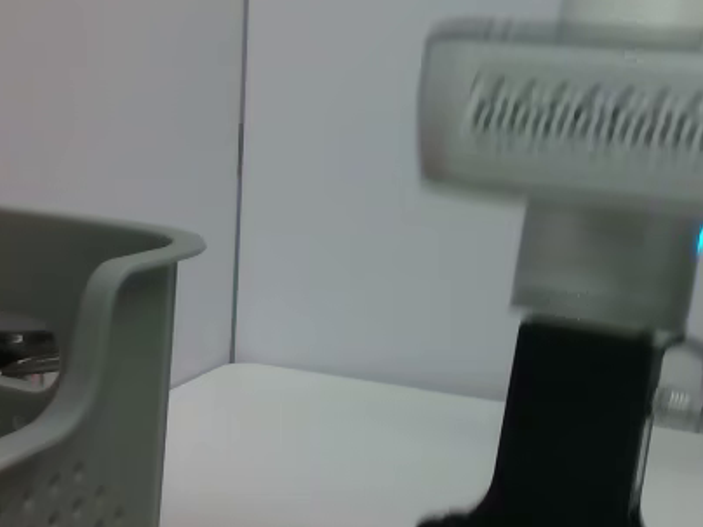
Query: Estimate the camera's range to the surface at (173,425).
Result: around 72.9cm
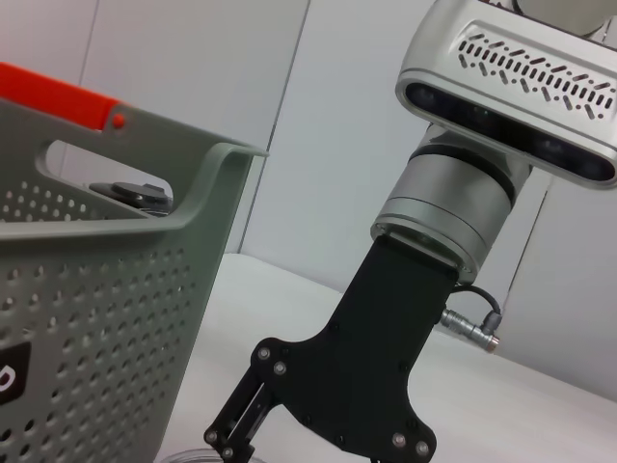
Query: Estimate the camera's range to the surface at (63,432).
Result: around 24.0cm
